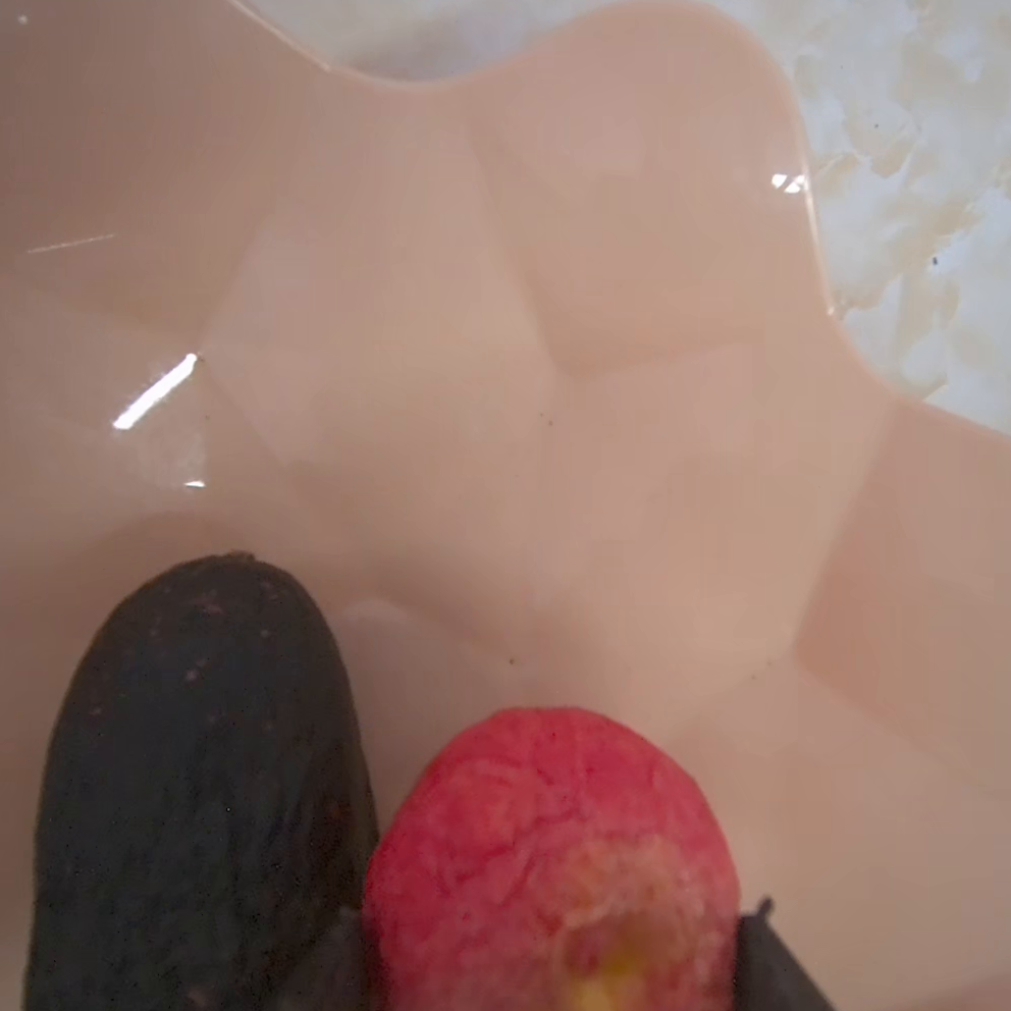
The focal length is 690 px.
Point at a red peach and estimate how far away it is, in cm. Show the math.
Location: (552, 885)
Opposite edges: (365, 920), (734, 948)
Size in the image = √((734 − 365)² + (948 − 920)²) = 370 px
Actual size ≈ 4.8 cm
Depth = focal length × actual size / size in the image = 690 × 4.8 / 370 = 9.0 cm
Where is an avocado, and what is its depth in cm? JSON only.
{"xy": [199, 1000], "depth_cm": 9.0}
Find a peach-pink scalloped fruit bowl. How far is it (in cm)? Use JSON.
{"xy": [525, 401], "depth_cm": 13.3}
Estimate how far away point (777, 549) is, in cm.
12.5
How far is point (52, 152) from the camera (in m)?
0.098
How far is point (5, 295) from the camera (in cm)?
10.5
